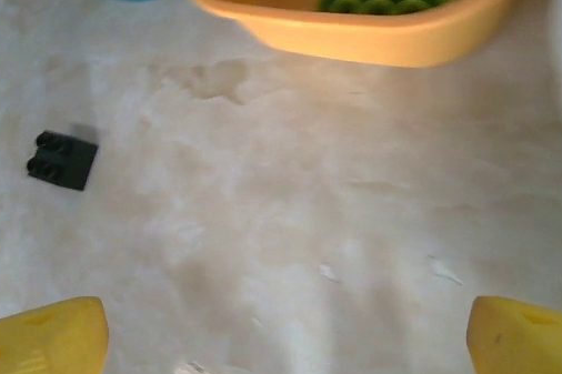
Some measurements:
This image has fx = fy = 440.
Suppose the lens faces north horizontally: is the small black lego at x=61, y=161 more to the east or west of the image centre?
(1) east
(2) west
2
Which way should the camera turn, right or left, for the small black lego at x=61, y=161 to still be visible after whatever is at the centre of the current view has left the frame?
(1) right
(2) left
2
